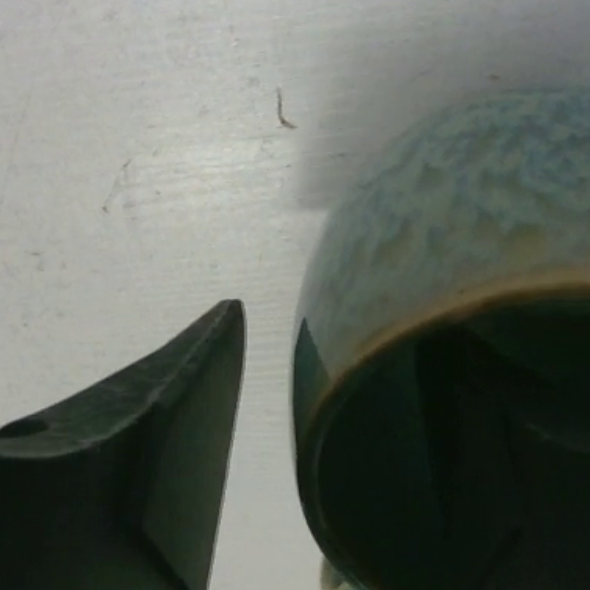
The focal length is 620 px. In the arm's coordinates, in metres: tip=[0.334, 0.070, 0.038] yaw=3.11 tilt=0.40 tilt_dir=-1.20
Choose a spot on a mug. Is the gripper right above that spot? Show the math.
Mug: at (582, 227)
Where the gripper would land: (329, 314)
Gap right in the picture ≈ 0.041 m
Gap up in the picture ≈ 0.050 m
Picture right, in the arm's axes = (cos(yaw), sin(yaw)) = (cos(3.11), sin(3.11)) = (-1.000, 0.032)
Picture up, in the arm's axes = (-sin(yaw), cos(yaw)) = (-0.032, -1.000)
Move = gap right * picture right + gap up * picture up = 0.041 * (-1.000, 0.032) + 0.050 * (-0.032, -1.000) = (-0.043, -0.049) m
Goal = tip + move = (0.334, 0.070) + (-0.043, -0.049) = (0.291, 0.021) m
Length of the move = sqrt((-0.043)^2 + (-0.049)^2) = 0.065 m
Lined up (within 0.02 m)? 0.065 >= 0.02, so no
